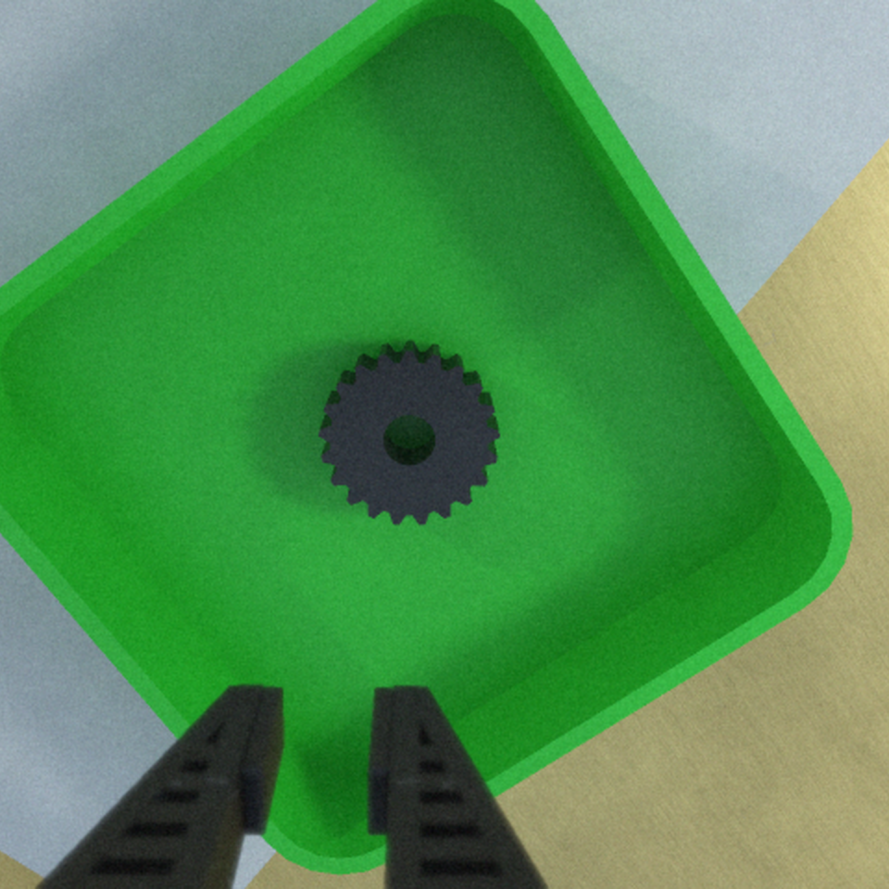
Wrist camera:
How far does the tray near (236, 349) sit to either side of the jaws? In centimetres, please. 4.2 to the left
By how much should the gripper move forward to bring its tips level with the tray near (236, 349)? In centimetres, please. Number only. 19.2
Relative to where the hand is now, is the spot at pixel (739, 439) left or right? right
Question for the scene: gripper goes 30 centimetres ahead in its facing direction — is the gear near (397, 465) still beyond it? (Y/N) N
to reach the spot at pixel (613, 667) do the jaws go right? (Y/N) Y
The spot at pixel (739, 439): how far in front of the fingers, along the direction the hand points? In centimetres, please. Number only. 19.0
